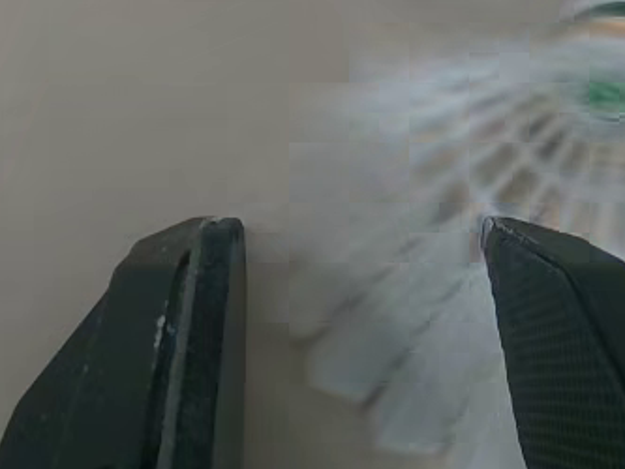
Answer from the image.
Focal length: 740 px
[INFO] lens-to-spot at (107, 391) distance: 2.5 inches
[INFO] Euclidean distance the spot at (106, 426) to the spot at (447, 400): 2.1 inches
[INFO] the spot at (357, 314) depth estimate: 4.0 inches
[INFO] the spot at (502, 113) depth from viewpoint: 4.4 inches
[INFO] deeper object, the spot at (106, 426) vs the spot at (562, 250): The spot at (562, 250)
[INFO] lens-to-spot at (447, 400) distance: 4.0 inches
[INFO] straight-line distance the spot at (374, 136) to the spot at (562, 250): 1.4 inches
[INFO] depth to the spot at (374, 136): 4.3 inches
